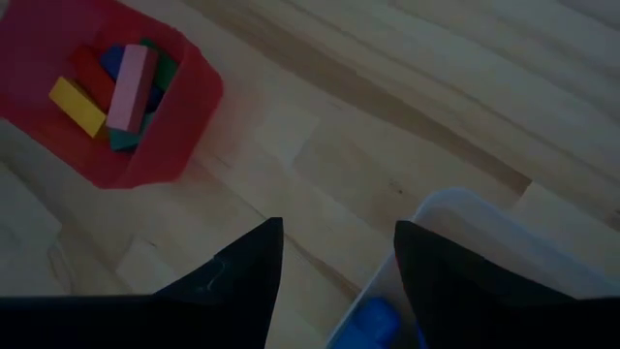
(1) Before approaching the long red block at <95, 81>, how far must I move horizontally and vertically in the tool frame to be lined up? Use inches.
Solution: left: 8.7 in and up: 1.4 in
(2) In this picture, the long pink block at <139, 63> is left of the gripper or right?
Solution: left
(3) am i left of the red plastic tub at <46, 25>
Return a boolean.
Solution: false
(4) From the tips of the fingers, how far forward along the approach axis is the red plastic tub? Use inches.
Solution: 8.6 in
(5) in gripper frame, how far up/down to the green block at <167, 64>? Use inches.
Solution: up: 2.0 in
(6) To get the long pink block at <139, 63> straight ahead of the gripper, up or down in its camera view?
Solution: up
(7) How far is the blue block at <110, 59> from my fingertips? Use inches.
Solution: 11.9 in
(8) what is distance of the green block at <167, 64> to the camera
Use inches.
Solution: 11.0 in
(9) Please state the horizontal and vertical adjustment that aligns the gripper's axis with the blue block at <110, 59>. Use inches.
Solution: left: 8.0 in and up: 2.2 in
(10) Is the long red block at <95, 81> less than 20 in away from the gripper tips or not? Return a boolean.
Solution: true
